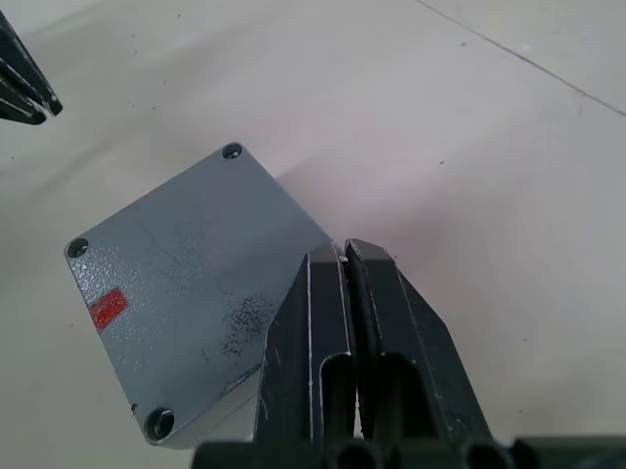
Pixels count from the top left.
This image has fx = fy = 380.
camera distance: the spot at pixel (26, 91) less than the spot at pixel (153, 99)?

yes

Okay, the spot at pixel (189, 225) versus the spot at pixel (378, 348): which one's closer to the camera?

The spot at pixel (378, 348).

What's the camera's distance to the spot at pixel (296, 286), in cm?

It's roughly 8.2 centimeters from the lens.

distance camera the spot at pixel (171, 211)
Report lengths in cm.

About 12.7 centimeters.

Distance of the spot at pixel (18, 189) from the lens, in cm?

Maybe 23.1 centimeters.

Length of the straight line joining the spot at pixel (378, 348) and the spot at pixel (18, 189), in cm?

Best guess: 25.7 centimeters.

